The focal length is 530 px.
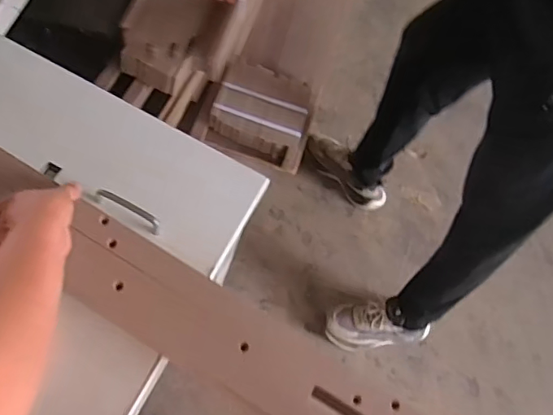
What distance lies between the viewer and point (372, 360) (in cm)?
149.9

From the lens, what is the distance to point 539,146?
3.205 feet

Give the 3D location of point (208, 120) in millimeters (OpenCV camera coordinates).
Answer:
(-201, -258, 1535)

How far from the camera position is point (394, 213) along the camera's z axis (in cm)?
175.8

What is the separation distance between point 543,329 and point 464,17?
1.04 metres

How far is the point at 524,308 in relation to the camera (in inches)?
68.08

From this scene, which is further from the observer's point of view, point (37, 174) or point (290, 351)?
point (290, 351)

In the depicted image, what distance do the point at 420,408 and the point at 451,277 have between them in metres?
0.41

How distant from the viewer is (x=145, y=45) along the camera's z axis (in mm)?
1275

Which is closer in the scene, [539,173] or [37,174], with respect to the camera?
[37,174]

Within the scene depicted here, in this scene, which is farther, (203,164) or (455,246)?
(455,246)

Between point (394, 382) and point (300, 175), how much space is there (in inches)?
27.21

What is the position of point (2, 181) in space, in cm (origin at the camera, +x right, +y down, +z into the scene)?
(-35.2, -3.3, 65.5)

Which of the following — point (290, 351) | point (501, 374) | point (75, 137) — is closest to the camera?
point (75, 137)

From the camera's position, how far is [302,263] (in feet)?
5.27

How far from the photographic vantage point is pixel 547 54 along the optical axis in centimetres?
90.0

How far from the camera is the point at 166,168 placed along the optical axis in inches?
30.41

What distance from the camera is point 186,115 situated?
153.2 cm

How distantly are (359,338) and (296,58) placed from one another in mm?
910

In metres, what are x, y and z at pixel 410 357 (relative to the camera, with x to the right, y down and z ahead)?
(0.378, 0.426, 1.545)

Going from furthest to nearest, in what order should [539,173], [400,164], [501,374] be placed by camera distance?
[400,164] > [501,374] > [539,173]

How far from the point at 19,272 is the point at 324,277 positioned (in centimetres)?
123.9

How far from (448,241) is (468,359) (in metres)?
0.51
